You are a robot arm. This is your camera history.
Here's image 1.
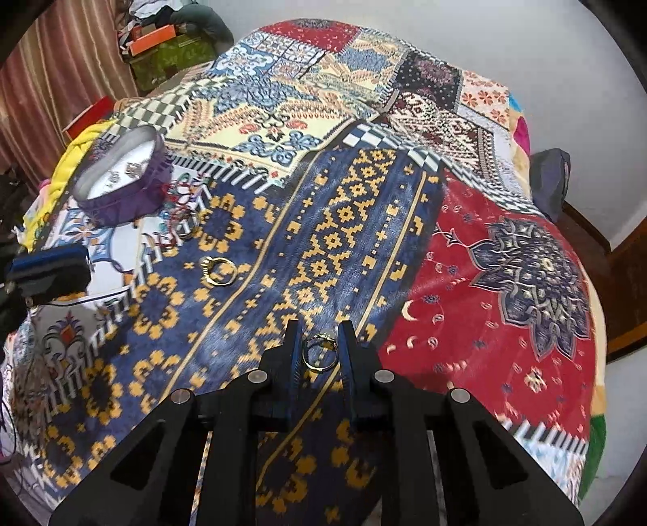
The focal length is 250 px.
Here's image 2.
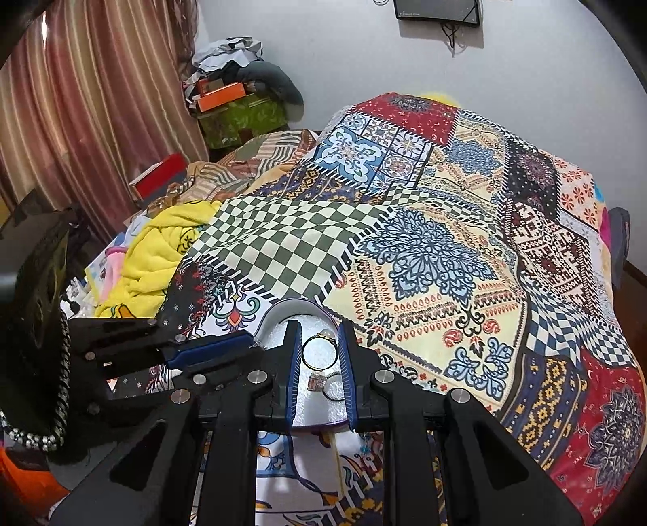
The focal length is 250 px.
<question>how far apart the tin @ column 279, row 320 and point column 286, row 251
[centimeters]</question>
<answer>7 centimeters</answer>
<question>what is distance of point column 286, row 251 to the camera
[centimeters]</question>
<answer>24 centimeters</answer>
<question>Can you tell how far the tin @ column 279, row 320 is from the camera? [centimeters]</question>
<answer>19 centimeters</answer>
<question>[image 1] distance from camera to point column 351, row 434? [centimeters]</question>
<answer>9 centimeters</answer>
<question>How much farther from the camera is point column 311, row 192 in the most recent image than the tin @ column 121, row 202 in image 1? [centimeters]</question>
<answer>29 centimeters</answer>
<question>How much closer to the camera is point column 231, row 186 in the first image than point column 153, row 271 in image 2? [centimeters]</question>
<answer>23 centimeters</answer>
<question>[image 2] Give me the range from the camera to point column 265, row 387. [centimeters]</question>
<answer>7 centimeters</answer>
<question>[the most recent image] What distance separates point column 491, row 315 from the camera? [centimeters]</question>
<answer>16 centimeters</answer>
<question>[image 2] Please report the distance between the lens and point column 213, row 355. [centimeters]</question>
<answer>13 centimeters</answer>
